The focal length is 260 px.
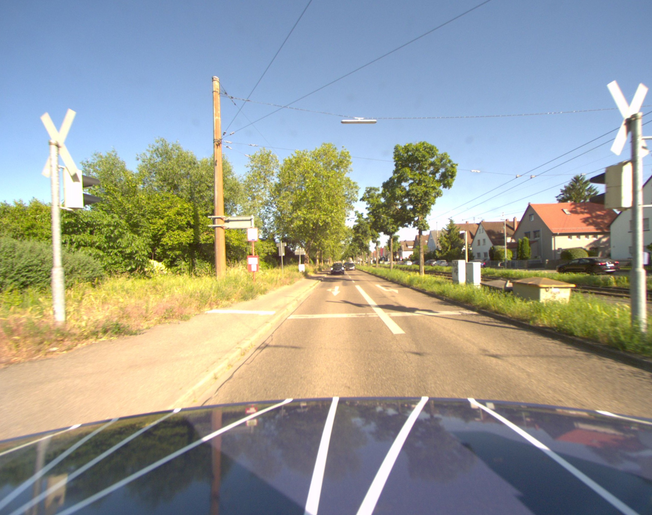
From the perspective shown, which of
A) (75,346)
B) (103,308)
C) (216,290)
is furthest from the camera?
(216,290)

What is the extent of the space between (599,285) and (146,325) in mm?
19127

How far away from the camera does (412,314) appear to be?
836 cm

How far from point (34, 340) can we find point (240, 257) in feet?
80.2

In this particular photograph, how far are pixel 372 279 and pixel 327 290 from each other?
10.2 metres

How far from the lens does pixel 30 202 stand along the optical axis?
15.0m

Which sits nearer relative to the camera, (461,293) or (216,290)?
(216,290)

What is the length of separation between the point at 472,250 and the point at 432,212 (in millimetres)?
45000

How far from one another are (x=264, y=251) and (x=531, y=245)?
3833 centimetres

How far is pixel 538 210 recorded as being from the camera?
38950 mm

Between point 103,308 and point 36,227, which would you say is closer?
point 103,308

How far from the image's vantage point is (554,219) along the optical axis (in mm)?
37526

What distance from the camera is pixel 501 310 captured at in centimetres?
664

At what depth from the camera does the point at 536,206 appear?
39.5 meters

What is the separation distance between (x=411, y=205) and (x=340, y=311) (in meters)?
9.79

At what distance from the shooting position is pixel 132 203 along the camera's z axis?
15.1 meters

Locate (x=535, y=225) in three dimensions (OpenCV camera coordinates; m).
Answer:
(32.43, -4.94, 39.51)

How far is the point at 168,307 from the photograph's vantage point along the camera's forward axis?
720 cm

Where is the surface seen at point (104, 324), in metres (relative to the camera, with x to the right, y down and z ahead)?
(-4.39, 1.34, 5.40)

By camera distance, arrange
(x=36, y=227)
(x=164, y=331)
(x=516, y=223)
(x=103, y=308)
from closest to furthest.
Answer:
(x=164, y=331) → (x=103, y=308) → (x=36, y=227) → (x=516, y=223)

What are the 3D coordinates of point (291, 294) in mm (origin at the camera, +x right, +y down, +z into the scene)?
(-1643, 1857, 13005)

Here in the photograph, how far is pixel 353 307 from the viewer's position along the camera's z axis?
10067 millimetres
